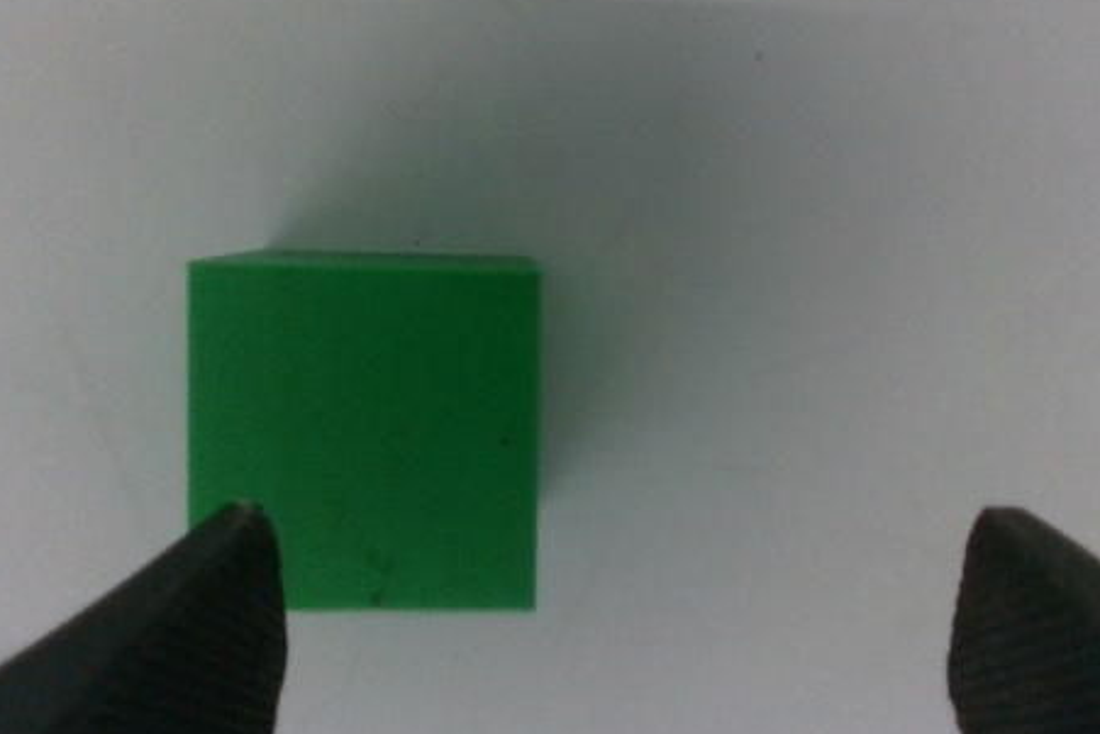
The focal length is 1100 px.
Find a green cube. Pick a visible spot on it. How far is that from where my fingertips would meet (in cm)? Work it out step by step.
Where the fingertips would meet: pixel (608, 607), depth ≈ 11.9 cm
Green cube: pixel (364, 352), depth ≈ 15.5 cm
Ahead = object depth - fingertip depth = 15.5 - 11.9 = 3.6 cm
Right of the fingertips ≈ -3.2 cm
Down from the fingertips ≈ -2.6 cm
Distance = √(ahead² + right² + down²) = √(3.6² + (-3.2)² + (-2.6)²) = 5.5 cm
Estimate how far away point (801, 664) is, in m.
0.215
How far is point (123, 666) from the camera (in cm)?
8.3
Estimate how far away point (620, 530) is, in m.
0.210
